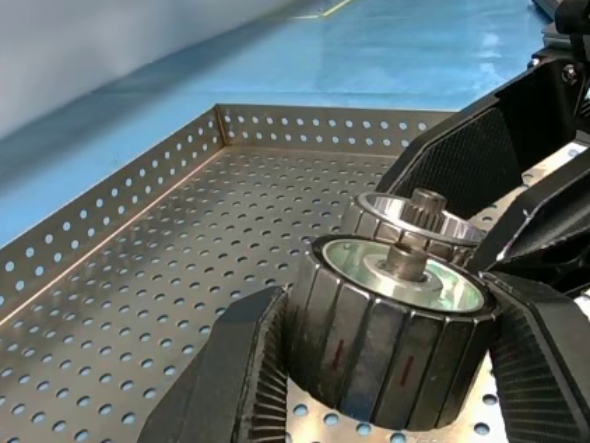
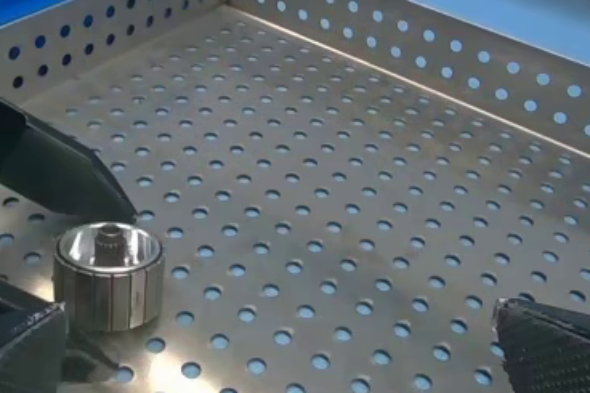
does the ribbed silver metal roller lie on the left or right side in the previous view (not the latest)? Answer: right
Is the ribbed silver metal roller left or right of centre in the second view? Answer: left
